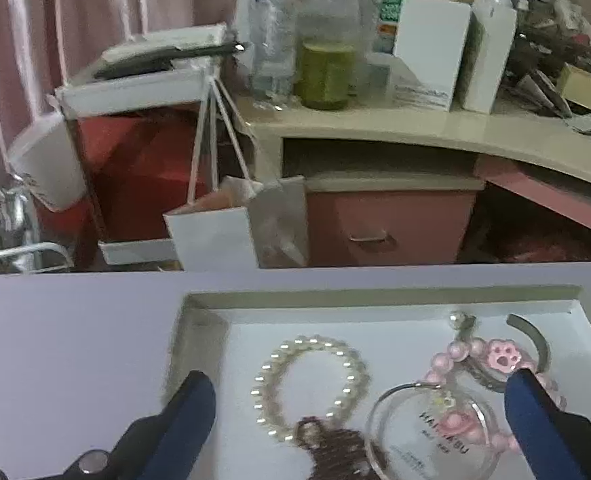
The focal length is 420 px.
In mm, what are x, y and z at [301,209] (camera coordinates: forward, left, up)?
(609, -9, 45)

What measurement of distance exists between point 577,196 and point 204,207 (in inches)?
22.63

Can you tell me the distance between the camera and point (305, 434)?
206mm

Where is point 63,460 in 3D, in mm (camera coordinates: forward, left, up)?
(193, 143, -123)

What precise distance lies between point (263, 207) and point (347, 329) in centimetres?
32.4

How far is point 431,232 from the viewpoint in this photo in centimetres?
71.6

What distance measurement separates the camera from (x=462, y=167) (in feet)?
2.19

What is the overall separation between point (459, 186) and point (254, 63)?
0.38m

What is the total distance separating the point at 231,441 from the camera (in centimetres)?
21.0

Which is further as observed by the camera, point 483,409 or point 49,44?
point 49,44

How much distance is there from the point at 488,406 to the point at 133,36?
2.839 feet

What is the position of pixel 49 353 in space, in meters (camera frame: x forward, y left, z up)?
(0.251, 0.178, -0.075)

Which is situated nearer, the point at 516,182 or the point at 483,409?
the point at 483,409

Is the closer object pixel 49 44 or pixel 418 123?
pixel 418 123

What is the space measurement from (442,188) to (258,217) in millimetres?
311

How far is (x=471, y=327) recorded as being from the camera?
0.27m

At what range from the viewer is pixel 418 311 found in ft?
0.90

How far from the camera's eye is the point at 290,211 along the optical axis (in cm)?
60.3

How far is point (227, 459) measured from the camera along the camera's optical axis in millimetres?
201

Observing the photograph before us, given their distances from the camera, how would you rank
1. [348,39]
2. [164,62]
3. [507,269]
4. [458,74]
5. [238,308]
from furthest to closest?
[458,74] → [348,39] → [164,62] → [507,269] → [238,308]

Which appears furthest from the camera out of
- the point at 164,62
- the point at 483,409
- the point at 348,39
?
the point at 348,39

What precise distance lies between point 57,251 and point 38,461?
50.9 cm

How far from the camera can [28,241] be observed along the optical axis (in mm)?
637
